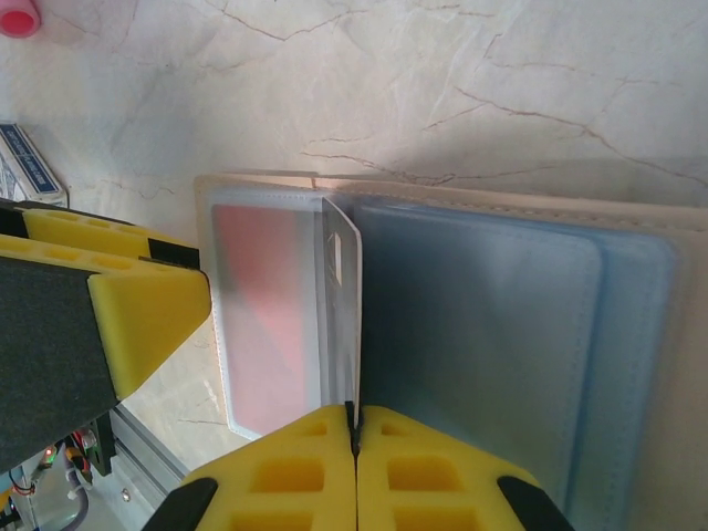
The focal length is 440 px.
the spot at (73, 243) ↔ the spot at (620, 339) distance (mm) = 165
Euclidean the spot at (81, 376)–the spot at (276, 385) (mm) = 62
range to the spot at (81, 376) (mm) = 111
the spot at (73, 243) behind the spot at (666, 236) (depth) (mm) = 78
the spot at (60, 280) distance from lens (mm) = 104
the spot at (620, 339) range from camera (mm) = 79
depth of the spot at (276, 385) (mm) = 153
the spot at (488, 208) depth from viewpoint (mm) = 93
